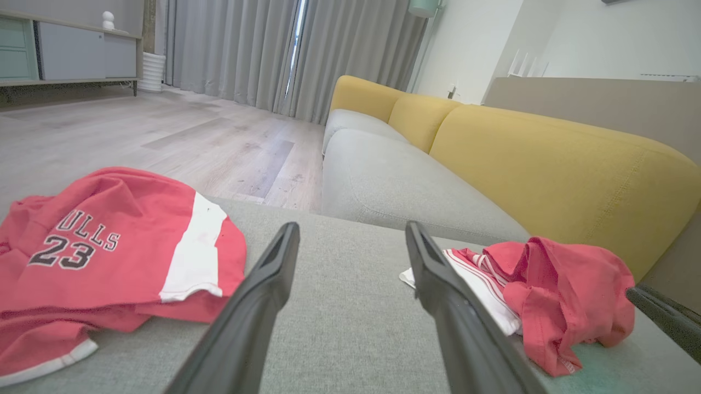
The actual distance between pixel x=276, y=287 and pixel x=618, y=375 is close to 0.39 meters.
The actual distance between pixel x=160, y=94 and pixel x=358, y=257 is close to 3.19 meters.
The actual distance between pixel x=259, y=308 and pixel x=452, y=32 is close to 3.05 meters.
